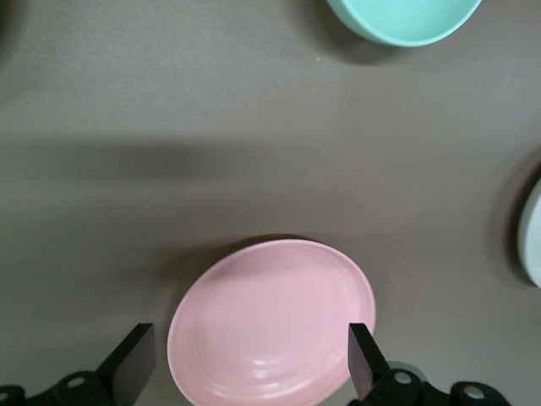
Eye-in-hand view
Please tell me the depth of the spot at (395, 258) as seen from the camera. Give it in cm. Reply in plain English. About 34.4 centimetres.
Which is at less depth: the spot at (166, 219) or the spot at (445, 191)? Reply in plain English. I'd say the spot at (166, 219).
Which is further into the scene, the spot at (19, 194) or the spot at (406, 129)? Reply in plain English. The spot at (406, 129) is further away.
Measure how far the spot at (19, 194) and the spot at (455, 161) are from each other. Give it in cm. Reply in plain English. Best guess: 38.2 centimetres.
Let me know the depth of the spot at (455, 161). Give it in cm. Reply in plain English. Around 33.0 centimetres.
